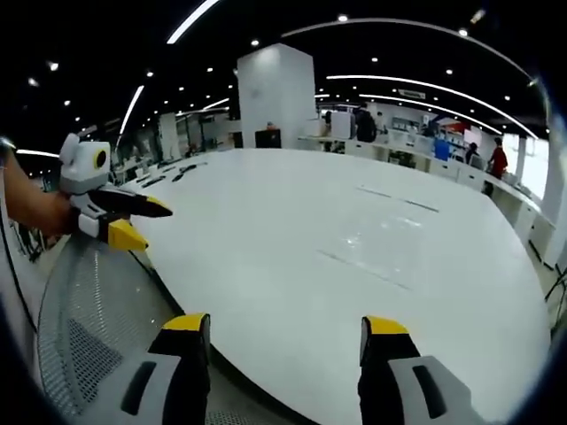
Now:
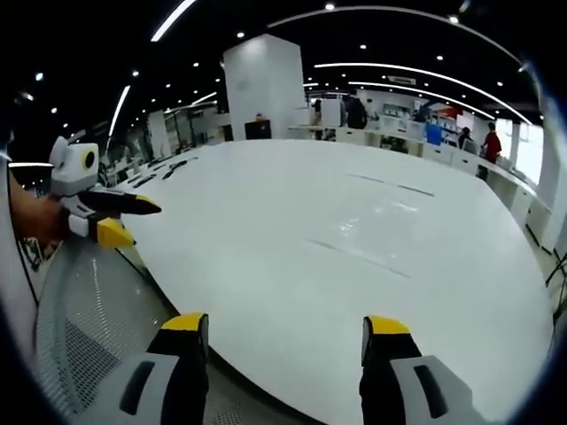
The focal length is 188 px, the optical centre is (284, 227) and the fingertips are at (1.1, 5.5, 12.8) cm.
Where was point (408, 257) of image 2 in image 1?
[411, 271]
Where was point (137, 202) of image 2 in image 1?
[148, 204]
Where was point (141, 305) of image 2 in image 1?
[146, 303]
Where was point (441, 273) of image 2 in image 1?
[443, 286]
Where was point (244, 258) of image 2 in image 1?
[252, 264]
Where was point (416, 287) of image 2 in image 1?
[418, 299]
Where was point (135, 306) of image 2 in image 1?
[140, 304]
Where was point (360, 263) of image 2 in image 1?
[364, 275]
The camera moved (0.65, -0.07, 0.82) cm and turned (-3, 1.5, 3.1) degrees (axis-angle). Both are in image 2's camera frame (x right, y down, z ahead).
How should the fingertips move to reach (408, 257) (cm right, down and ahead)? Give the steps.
Same point in image 1: (411, 271)
Lens distortion: too large to triangulate
Estimated depth: about 24.7 cm
Right of the camera: about 19.7 cm
Down from the camera: about 4.9 cm
From the fingertips = (right, down, depth) - fingertips = (19.7, 4.9, 24.7) - (1.1, 5.5, 12.8) = (18.6, -0.6, 11.9) cm
Would closing now pinch that exact spot? no
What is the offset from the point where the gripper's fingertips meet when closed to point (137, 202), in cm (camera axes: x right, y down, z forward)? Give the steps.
Same point in image 1: (148, 204)
Lens distortion: too large to triangulate
Estimated depth: about 20.7 cm
Right of the camera: about -20.9 cm
Down from the camera: about -3.6 cm
From the fingertips = (right, down, depth) - fingertips = (-20.9, -3.6, 20.7) - (1.1, 5.5, 12.8) = (-22.0, -9.1, 7.9) cm
Would closing now pinch that exact spot? no
